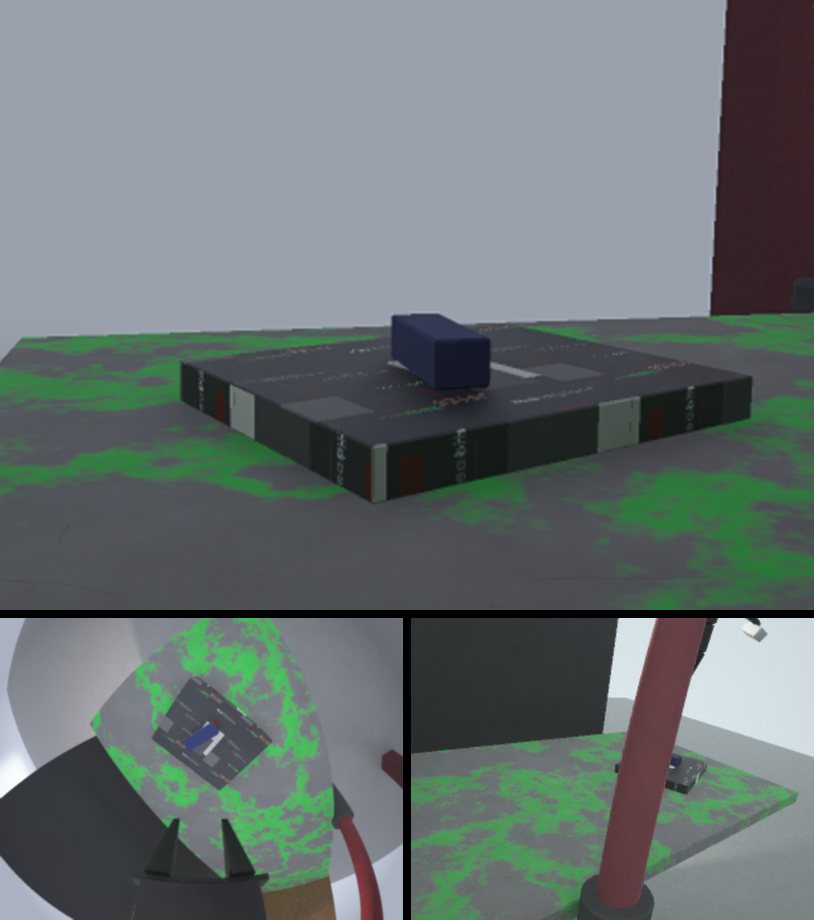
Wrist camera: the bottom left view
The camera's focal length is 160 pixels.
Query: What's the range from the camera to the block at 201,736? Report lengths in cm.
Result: It's roughly 31.4 centimetres from the lens.
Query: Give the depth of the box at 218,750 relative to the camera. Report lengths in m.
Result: It's 0.345 metres away.
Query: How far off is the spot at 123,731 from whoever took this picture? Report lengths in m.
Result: Somewhere near 0.400 metres.
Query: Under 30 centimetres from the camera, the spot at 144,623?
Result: no
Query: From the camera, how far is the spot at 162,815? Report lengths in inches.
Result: I'd say 20.8 inches.
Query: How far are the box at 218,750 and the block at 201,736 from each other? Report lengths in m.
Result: Around 0.055 metres, point to point.
